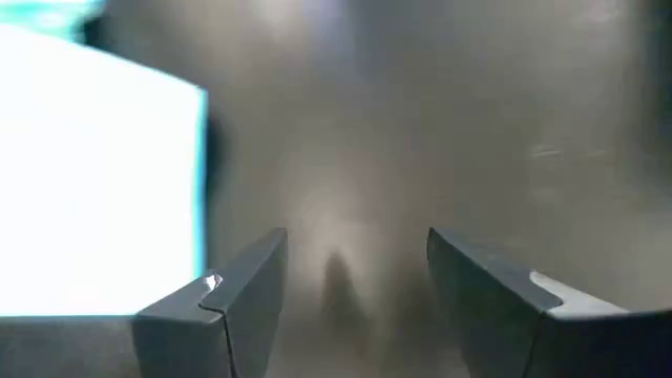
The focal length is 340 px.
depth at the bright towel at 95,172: 0.150 metres
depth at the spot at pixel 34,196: 0.139 metres
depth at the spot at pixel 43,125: 0.147 metres
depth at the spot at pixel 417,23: 0.190 metres
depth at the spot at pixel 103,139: 0.154 metres
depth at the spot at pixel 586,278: 0.139 metres
